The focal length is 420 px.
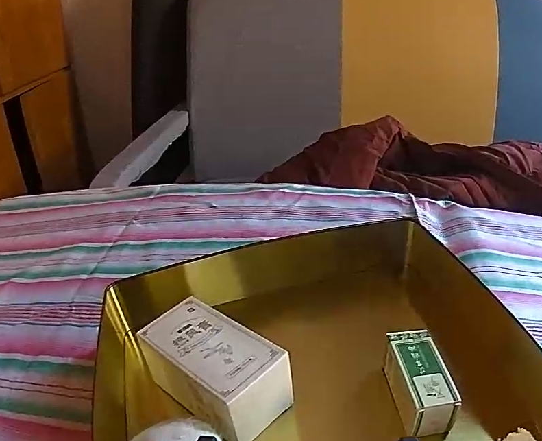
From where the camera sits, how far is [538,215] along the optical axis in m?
0.550

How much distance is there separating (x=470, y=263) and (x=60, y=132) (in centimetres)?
127.3

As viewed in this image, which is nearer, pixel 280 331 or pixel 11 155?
pixel 280 331

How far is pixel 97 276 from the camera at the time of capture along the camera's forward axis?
17.00 inches

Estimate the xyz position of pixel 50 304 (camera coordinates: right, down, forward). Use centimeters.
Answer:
(-23.5, 7.5, 39.8)

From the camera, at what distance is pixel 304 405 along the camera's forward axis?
265mm

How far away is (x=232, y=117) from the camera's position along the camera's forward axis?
1.048m

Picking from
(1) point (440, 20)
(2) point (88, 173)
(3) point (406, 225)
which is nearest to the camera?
(3) point (406, 225)

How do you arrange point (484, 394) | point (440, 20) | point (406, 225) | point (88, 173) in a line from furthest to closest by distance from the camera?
point (88, 173) → point (440, 20) → point (406, 225) → point (484, 394)

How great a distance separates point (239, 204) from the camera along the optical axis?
21.02 inches

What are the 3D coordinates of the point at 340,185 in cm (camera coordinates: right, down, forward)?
(10.2, -5.4, 62.2)

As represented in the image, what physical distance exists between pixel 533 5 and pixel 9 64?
1.376 m

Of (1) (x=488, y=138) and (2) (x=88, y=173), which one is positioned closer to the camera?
(1) (x=488, y=138)

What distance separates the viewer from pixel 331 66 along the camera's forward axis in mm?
968

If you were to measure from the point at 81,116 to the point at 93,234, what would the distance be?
1056 mm

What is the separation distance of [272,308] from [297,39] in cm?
80.7

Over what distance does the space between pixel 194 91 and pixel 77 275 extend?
0.722 meters

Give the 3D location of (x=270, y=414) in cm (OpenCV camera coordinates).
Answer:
(-0.2, 12.1, 24.6)

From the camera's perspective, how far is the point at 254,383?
224 mm

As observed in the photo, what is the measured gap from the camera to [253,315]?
1.147ft

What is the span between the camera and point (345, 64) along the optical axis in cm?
95.9

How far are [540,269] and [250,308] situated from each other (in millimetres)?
311
